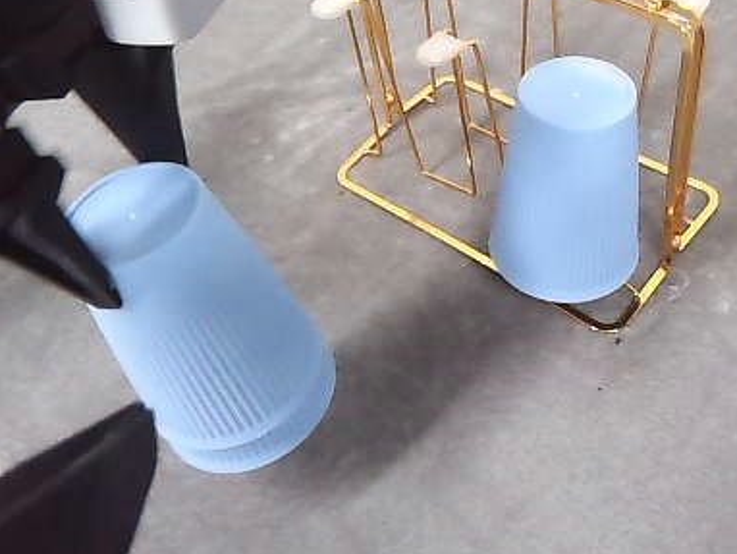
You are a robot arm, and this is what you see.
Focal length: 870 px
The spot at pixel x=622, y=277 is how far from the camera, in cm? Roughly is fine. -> 43 centimeters
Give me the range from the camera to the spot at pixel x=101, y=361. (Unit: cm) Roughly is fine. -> 54 centimeters
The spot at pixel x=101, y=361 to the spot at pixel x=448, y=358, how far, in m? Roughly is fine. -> 0.21 meters
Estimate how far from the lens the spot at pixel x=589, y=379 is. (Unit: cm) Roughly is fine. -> 46 centimeters
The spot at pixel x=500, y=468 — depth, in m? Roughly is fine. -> 0.45 meters
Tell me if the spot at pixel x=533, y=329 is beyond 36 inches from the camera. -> no
